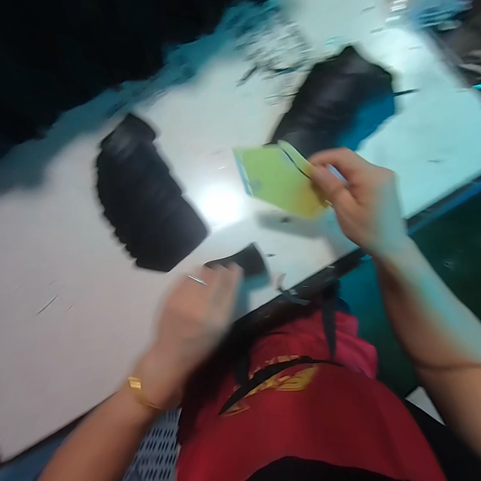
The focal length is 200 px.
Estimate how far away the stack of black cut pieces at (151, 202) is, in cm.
33.7
